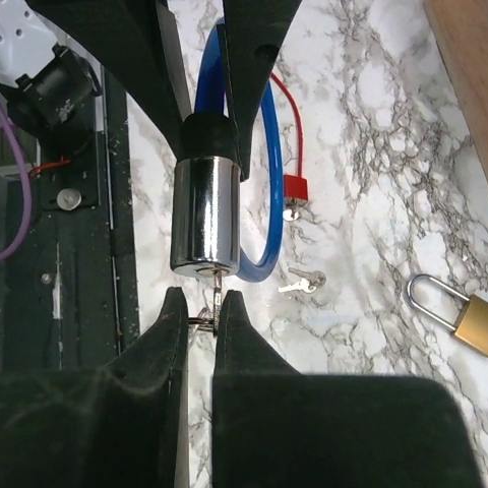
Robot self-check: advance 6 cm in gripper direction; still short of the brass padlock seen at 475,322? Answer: yes
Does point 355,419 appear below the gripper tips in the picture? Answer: yes
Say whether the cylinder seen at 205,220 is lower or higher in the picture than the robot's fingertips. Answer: higher
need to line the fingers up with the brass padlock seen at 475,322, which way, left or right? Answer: right
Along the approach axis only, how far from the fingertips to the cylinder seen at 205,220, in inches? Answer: 0.5 in
